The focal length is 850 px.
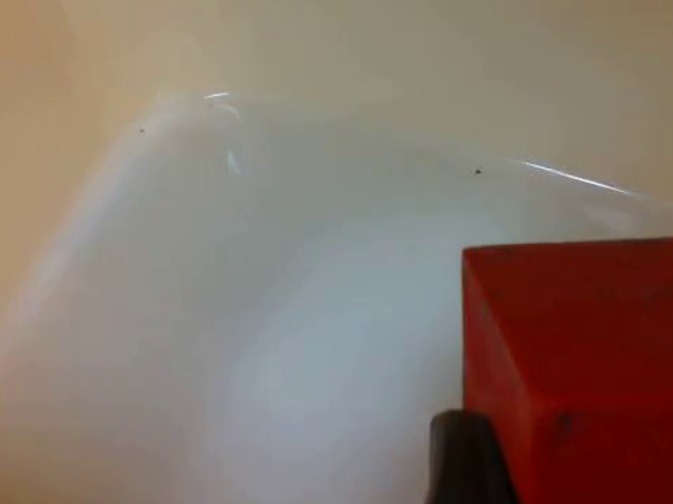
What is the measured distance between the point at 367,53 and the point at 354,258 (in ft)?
0.246

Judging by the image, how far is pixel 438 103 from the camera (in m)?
0.316

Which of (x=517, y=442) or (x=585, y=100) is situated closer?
(x=517, y=442)

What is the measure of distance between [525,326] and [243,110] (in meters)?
0.263

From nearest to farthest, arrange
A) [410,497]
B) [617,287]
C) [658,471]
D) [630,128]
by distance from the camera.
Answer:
[658,471], [617,287], [410,497], [630,128]

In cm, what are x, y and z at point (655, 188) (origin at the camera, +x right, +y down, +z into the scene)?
(11.6, -2.3, 31.0)

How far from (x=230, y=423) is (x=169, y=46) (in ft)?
0.481

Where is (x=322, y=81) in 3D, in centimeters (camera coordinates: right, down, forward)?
(-0.5, -6.6, 32.9)

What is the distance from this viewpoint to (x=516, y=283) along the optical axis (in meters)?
0.115

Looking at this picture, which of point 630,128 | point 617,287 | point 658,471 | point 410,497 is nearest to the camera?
point 658,471

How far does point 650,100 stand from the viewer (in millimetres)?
279

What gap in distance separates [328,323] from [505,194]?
0.087 meters

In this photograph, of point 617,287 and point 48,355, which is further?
point 48,355

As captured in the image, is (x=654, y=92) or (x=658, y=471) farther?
(x=654, y=92)

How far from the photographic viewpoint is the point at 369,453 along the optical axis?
10.75 inches

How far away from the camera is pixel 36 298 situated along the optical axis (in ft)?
1.006

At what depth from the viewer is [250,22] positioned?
0.317 meters

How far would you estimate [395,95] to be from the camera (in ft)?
1.053

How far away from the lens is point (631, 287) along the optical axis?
110 mm

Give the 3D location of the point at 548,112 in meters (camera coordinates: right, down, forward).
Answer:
(0.075, -0.050, 0.300)

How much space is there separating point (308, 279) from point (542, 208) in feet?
0.305

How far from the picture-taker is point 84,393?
288 mm

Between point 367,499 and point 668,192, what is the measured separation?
15.5 centimetres
